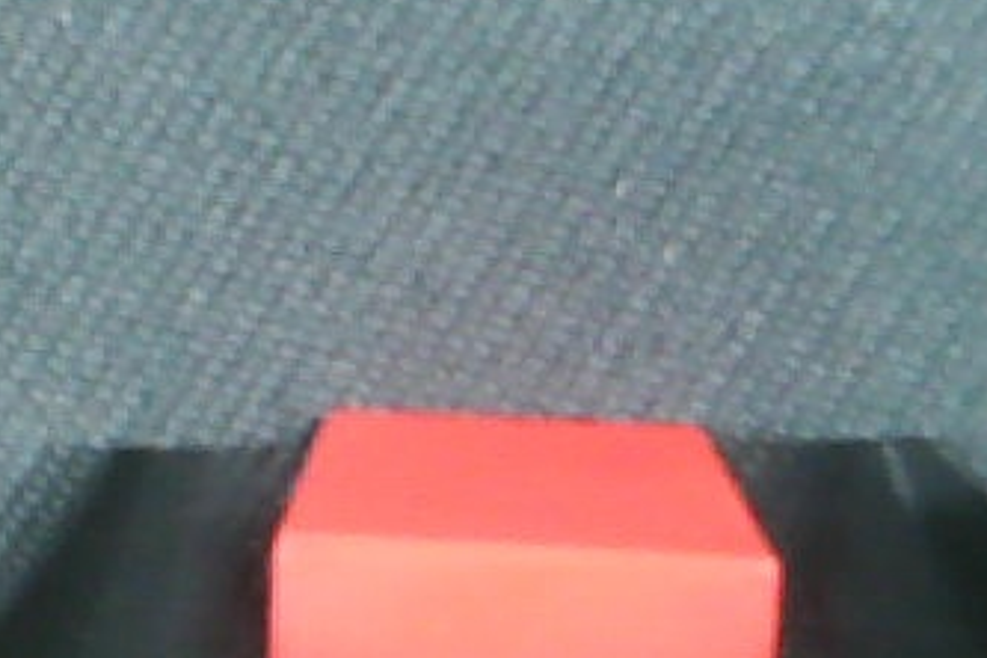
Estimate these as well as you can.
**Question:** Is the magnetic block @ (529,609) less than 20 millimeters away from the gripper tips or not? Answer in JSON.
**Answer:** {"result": false}

